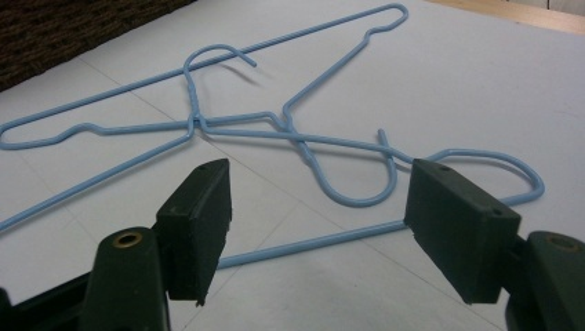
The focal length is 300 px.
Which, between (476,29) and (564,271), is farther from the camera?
(476,29)

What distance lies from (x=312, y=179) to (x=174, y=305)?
102mm

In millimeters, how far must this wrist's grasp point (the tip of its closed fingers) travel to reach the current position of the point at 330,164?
87

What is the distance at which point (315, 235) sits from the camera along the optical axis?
6.56 inches

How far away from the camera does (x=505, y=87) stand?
0.783 ft

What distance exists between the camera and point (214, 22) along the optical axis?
33.3 cm

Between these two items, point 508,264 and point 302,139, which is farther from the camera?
point 302,139

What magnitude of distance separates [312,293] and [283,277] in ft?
0.054

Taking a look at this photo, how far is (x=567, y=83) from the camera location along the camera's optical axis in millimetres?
238

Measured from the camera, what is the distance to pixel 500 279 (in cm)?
7.0

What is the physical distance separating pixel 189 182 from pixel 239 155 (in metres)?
0.125

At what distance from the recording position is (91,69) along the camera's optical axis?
285 mm

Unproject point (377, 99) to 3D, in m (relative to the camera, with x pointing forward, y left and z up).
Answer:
(0.236, -0.067, 0.051)

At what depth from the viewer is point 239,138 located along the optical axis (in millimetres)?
218

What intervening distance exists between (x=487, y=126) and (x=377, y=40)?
0.135 meters

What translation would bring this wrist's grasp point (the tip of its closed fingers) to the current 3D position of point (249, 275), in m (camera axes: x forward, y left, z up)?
(0.042, 0.031, -0.050)

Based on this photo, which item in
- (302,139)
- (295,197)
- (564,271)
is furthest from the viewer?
(302,139)

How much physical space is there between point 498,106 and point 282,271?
20.1 cm

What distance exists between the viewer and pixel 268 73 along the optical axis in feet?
0.873

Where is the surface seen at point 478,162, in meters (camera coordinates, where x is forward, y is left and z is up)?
(0.193, -0.120, 0.002)

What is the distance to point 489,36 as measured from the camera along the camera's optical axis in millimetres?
288

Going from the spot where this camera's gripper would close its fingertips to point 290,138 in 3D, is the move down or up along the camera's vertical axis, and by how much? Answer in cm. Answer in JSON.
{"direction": "up", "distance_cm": 2.5}

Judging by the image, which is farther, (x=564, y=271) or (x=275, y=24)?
(x=275, y=24)

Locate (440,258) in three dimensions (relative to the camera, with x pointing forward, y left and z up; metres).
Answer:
(0.083, -0.042, -0.026)

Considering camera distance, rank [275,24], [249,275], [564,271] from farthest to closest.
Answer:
[275,24] > [249,275] > [564,271]

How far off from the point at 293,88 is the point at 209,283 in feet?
0.654

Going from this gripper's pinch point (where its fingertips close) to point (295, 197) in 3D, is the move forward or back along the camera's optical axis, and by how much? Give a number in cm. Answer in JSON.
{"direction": "forward", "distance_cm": 7.0}
